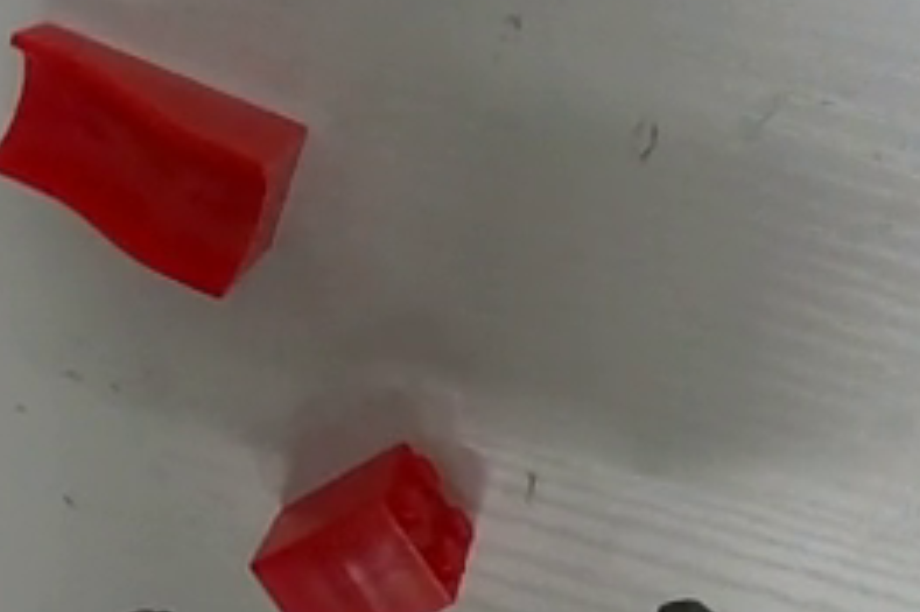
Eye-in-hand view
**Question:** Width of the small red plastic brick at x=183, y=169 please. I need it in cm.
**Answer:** 1.9 centimeters

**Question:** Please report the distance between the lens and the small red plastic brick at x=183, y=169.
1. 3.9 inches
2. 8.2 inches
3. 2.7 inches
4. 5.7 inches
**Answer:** 4. 5.7 inches

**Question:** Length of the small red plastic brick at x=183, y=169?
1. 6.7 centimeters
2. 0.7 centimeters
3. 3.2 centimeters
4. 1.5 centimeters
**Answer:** 3. 3.2 centimeters

